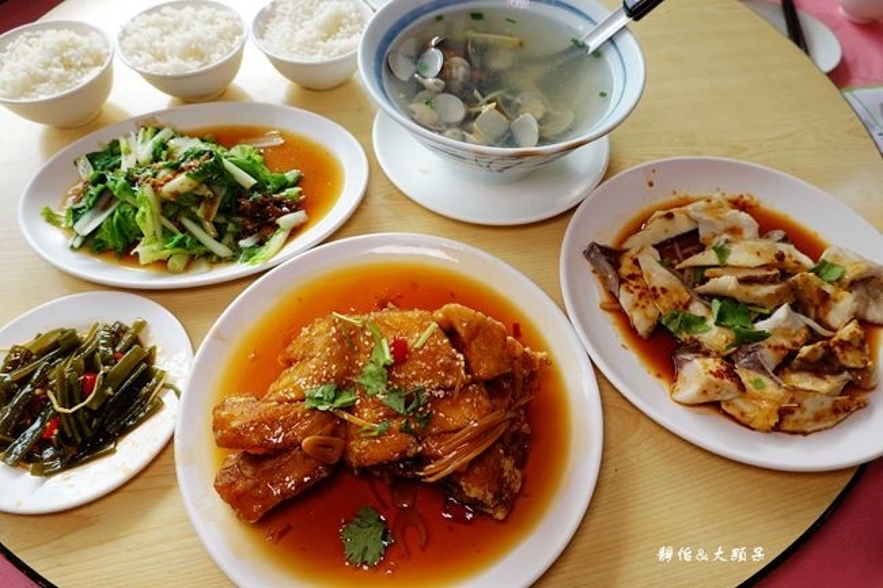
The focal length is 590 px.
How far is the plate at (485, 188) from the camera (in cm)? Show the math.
Edges: (371, 142), (608, 169)
Actual size ≈ 21.0 cm
Size in the image = √((608 − 371)² + (169 − 142)²) = 239 px
Distance from the camera = focal length × actual size ÷ size in the image = 590 × 21.0 ÷ 239 = 51.8 cm
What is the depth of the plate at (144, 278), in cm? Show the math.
Edges: (19, 228), (367, 158)
Actual size ≈ 28.7 cm
Size in the image = √((367 − 19)² + (228 − 158)²) = 355 px
Distance from the camera = focal length × actual size ÷ size in the image = 590 × 28.7 ÷ 355 = 47.7 cm
